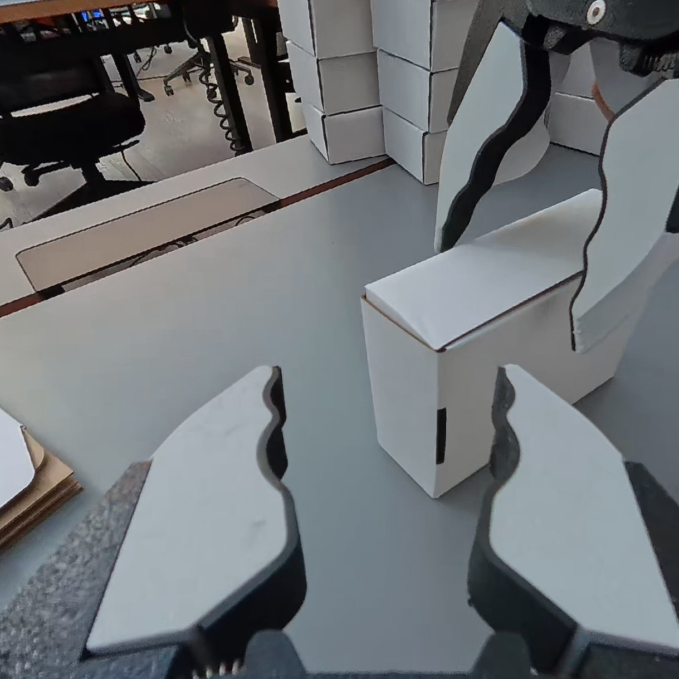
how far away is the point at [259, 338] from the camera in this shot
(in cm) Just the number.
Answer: 35.7
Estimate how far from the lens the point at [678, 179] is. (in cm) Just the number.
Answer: 13.4
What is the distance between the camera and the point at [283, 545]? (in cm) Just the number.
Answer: 6.9
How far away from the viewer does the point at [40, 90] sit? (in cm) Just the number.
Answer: 199.9
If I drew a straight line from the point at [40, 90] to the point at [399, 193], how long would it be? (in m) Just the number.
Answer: 2.030
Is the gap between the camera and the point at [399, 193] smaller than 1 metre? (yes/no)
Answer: yes
